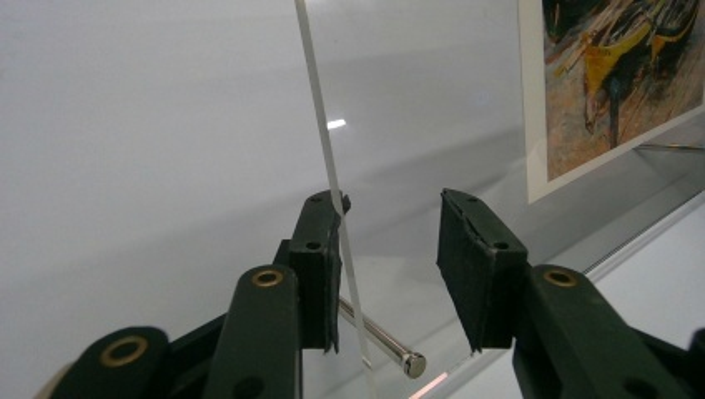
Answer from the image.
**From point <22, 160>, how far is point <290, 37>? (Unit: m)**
0.216 meters

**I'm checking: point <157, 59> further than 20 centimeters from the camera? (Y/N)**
Y

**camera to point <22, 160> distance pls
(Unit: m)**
0.183 meters

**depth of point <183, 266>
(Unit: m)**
0.161 meters

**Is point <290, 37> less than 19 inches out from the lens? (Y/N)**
Y

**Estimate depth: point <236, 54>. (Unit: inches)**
11.2 inches

